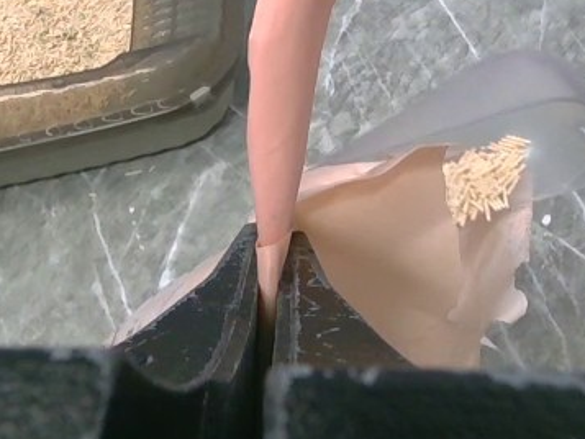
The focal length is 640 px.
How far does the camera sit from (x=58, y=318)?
0.39 m

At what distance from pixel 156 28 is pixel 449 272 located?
300 mm

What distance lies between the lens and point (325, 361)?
3.06 inches

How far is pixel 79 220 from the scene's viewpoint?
0.43 metres

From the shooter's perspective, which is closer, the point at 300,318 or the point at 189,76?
the point at 300,318

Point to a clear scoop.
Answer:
(530, 105)

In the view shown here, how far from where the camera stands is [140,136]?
0.41m

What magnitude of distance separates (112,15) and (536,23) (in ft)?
1.09

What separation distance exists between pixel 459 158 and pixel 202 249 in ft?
0.85

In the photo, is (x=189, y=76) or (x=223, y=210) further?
(x=223, y=210)

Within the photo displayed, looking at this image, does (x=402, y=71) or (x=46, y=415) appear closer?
(x=46, y=415)

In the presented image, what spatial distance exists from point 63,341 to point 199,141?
15.6cm

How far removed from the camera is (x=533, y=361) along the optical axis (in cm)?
35.4

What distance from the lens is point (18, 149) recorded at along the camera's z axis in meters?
0.39

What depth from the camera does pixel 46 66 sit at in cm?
47.1

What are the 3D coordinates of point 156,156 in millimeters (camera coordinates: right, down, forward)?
(-94, -44, 445)

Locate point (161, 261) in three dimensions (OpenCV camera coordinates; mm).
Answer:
(-82, 25, 406)

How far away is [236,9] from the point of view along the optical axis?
0.41m
